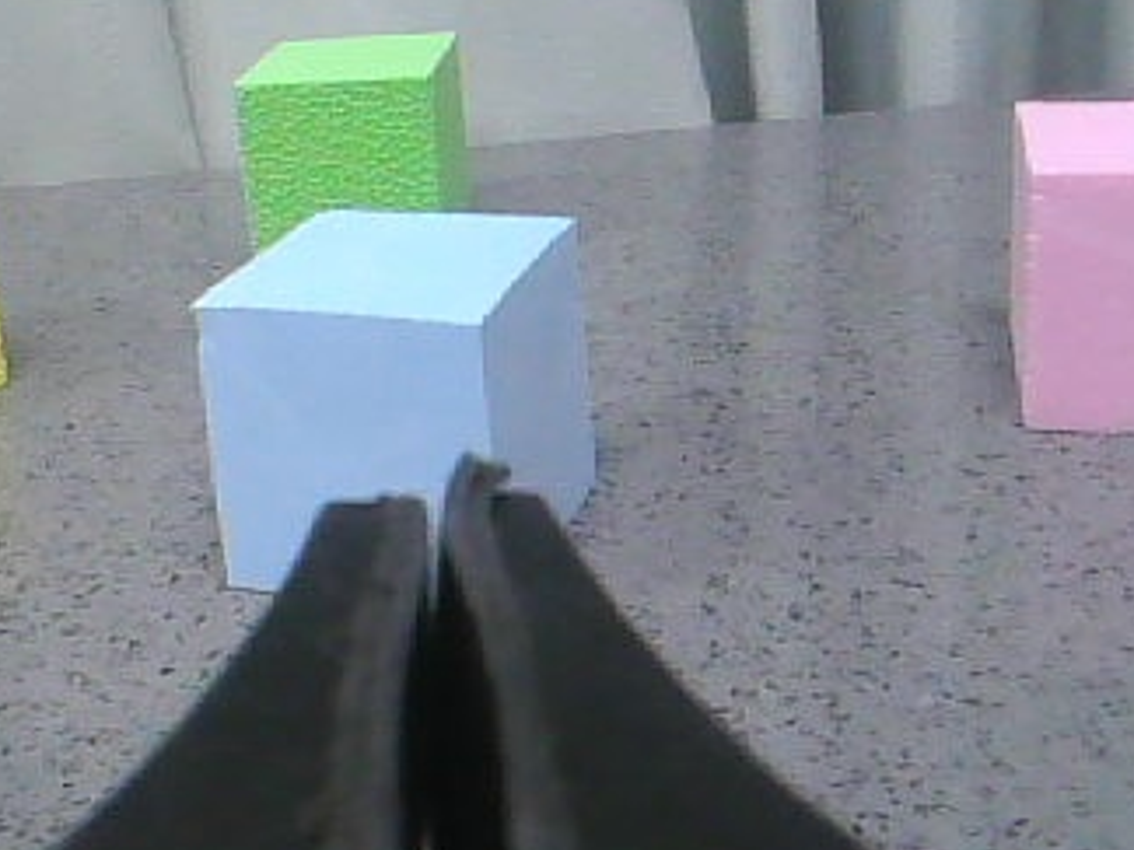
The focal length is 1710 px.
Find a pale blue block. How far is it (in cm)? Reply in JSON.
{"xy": [393, 341], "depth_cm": 31.3}
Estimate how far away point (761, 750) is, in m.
0.279
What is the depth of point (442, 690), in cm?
11.2
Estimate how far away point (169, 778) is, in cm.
8.0
